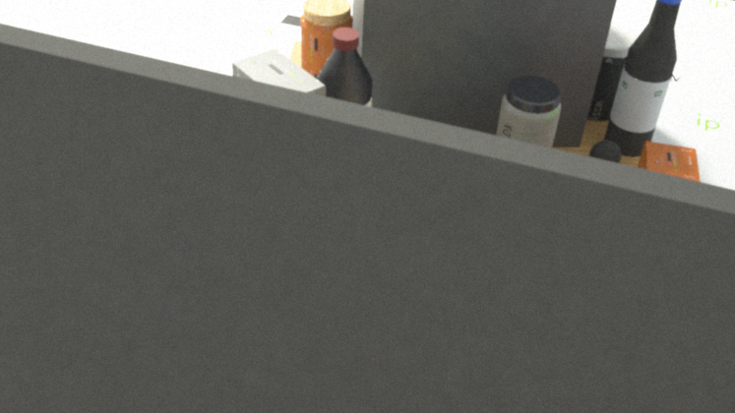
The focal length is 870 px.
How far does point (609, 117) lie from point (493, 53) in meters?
0.240

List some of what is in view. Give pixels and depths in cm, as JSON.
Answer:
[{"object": "bottle", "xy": [646, 74], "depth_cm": 108.1}, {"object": "ball", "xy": [606, 151], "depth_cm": 110.8}]

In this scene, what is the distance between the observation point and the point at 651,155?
103.1 cm

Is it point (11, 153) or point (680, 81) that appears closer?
point (11, 153)

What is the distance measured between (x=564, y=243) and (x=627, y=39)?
2.546ft

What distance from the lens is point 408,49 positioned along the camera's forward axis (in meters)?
1.060

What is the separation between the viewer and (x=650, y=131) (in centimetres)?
114.1

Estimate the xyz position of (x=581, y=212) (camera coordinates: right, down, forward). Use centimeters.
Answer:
(11.1, 0.3, 45.2)

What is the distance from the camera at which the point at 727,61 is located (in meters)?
1.367

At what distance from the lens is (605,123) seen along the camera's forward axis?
1220 millimetres

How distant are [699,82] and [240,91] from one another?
101.4cm

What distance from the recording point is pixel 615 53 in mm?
1150

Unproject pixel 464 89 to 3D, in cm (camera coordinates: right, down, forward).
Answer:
(12.3, -14.8, 110.3)

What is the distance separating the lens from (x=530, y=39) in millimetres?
1062

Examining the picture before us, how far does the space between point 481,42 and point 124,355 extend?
0.595 metres

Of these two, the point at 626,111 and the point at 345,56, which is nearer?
the point at 345,56

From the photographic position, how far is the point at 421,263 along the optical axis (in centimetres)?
51.2
